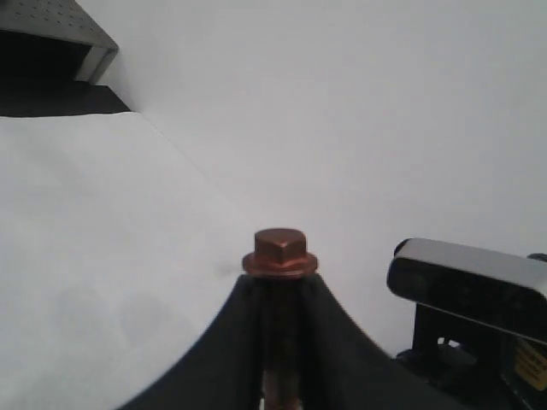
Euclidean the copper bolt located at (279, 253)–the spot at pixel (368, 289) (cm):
57.4
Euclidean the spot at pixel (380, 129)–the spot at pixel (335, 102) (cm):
7.2
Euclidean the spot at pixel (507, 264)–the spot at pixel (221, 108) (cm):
50.6
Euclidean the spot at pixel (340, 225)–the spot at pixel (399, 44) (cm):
26.2
